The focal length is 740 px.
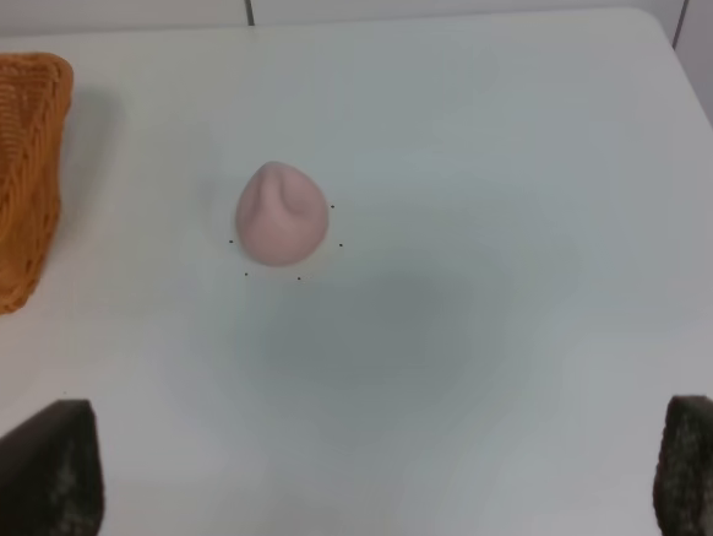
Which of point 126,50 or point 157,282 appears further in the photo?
point 126,50

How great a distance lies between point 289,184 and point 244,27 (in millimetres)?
276

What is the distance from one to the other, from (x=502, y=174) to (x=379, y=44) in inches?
7.87

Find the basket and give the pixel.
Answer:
(4,173)

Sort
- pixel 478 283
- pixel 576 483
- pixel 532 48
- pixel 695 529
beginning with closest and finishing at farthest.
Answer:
pixel 695 529
pixel 576 483
pixel 478 283
pixel 532 48

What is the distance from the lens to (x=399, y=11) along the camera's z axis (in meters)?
0.694

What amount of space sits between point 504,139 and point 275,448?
0.299 metres

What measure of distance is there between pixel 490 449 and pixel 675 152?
282 millimetres

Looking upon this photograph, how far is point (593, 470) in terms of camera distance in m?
0.385

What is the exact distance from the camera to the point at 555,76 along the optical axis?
2.012 ft

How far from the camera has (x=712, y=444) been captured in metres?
0.105

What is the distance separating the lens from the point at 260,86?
2.064 feet

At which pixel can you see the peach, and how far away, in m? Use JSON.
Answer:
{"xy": [282, 214], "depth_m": 0.472}

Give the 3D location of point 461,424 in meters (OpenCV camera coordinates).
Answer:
(0.057, 0.086, 0.406)

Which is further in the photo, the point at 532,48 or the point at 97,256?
the point at 532,48

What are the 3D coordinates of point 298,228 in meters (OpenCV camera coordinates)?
(-0.038, -0.025, 0.477)

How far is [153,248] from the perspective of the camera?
1.670ft

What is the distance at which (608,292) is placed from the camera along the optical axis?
0.460 meters

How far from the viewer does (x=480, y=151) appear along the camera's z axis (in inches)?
21.93
